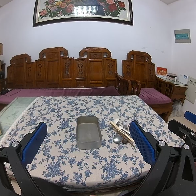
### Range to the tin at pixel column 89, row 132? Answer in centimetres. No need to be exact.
Somewhere near 54 cm.

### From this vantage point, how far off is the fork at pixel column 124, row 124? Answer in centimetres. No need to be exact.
Somewhere near 60 cm.

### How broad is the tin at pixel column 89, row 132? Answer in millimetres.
Approximately 137 mm.

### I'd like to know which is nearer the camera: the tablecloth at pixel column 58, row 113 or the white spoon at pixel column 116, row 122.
The white spoon is closest.

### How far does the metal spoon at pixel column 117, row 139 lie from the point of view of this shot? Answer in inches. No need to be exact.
It's about 19 in away.

